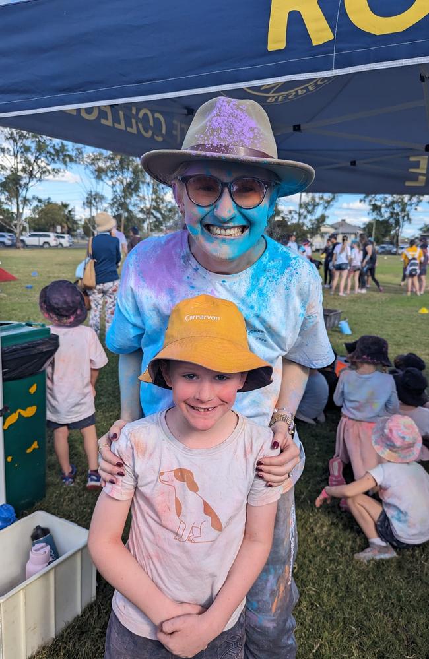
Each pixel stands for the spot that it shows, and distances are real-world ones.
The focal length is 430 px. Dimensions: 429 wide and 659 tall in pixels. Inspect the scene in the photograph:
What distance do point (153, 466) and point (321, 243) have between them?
66479 millimetres

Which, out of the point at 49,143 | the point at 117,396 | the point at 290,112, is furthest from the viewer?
the point at 49,143

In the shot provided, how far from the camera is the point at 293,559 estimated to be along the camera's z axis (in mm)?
1664

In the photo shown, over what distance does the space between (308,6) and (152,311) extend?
3.70 feet

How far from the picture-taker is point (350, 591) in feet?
8.13

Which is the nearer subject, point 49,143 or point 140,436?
point 140,436

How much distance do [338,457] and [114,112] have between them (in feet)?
11.4

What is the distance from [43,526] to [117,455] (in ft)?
4.45

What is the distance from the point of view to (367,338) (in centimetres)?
350

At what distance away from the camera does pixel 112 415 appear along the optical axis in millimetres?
4551

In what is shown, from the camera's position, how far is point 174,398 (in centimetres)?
124

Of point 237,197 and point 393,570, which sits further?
point 393,570

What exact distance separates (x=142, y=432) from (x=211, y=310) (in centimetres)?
43

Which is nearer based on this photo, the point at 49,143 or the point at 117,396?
the point at 117,396

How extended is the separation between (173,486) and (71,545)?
1292mm

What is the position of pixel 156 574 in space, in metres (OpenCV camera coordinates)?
(-0.18, 0.75, 1.33)

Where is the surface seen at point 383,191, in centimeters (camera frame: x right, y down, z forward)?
(212, -174, 546)

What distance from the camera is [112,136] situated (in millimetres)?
4098

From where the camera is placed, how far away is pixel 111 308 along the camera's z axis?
22.1 feet

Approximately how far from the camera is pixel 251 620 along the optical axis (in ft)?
5.09

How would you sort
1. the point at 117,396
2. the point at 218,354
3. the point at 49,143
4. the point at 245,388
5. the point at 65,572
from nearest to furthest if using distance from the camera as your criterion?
the point at 218,354 → the point at 245,388 → the point at 65,572 → the point at 117,396 → the point at 49,143

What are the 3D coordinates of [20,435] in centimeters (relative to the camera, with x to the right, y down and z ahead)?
(-127, 69, 284)

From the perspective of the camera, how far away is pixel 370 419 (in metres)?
3.39
